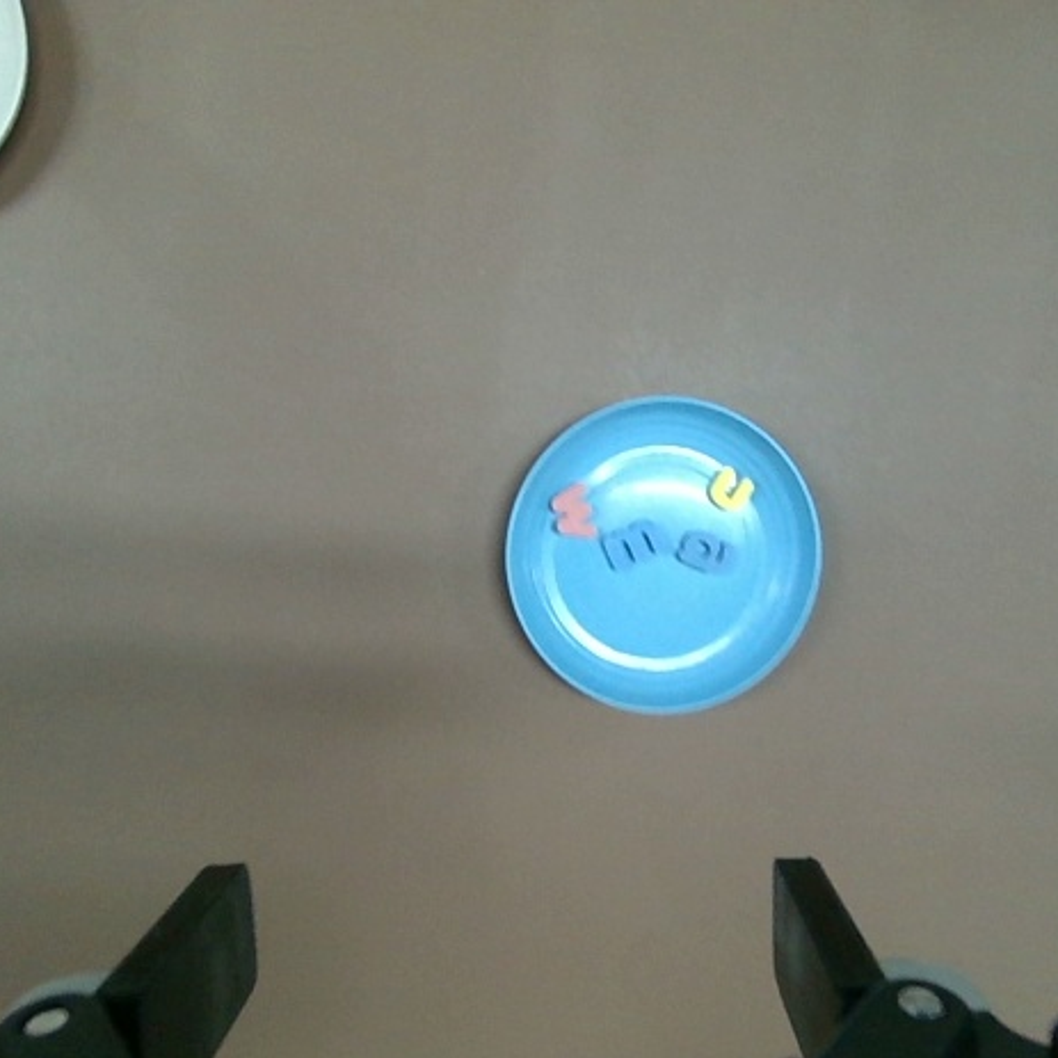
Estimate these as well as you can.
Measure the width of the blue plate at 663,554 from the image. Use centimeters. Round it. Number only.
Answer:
20
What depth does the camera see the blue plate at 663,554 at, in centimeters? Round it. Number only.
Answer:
57
